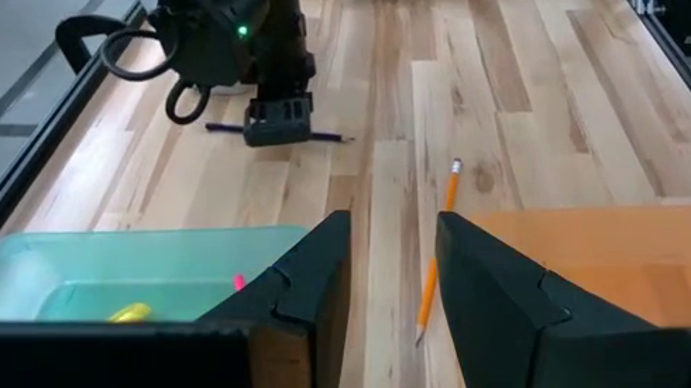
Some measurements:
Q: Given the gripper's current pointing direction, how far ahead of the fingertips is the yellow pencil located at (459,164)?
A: 333 mm.
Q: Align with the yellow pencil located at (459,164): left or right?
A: Right.
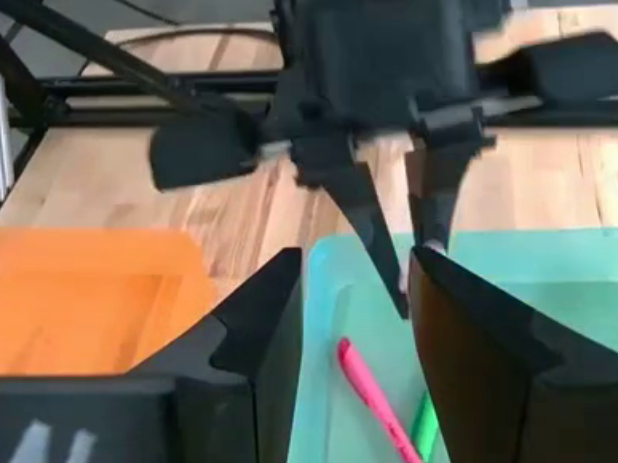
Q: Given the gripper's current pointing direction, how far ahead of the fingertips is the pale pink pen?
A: 224 mm.
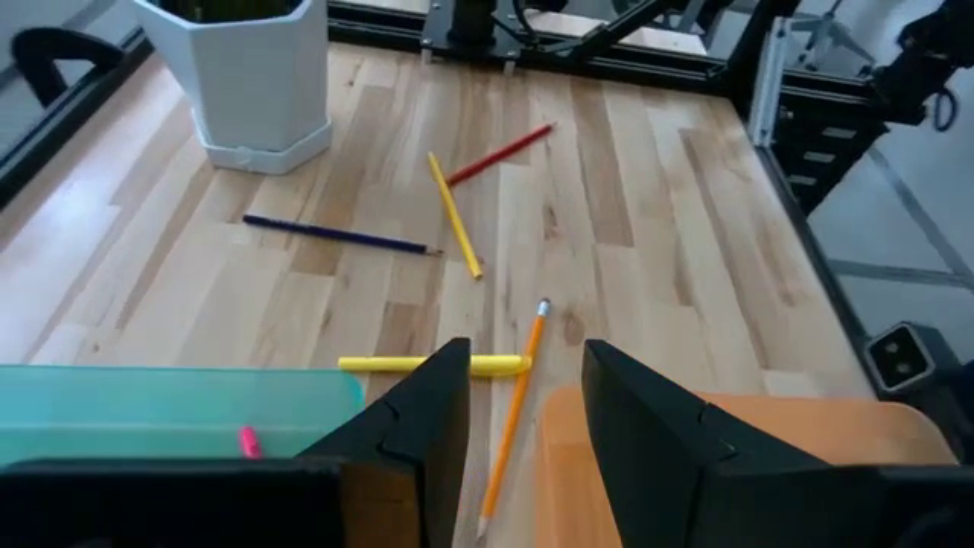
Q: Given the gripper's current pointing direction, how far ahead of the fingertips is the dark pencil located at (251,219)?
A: 319 mm.
